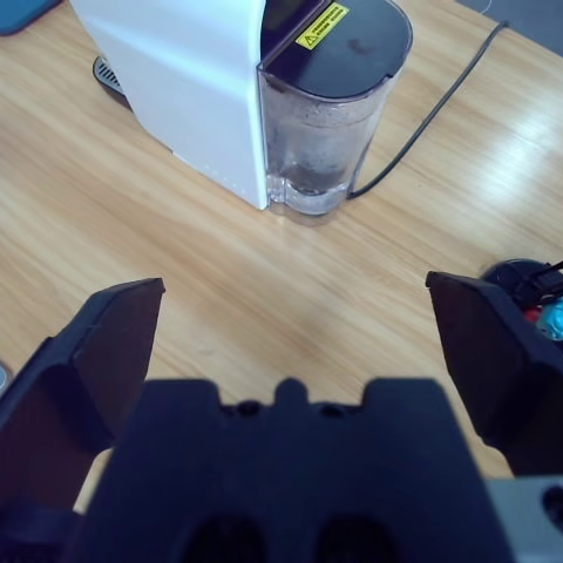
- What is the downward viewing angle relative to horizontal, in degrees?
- 71°.
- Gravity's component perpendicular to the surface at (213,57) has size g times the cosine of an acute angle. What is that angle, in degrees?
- 84°.
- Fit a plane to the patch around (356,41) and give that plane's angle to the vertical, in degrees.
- 89°.
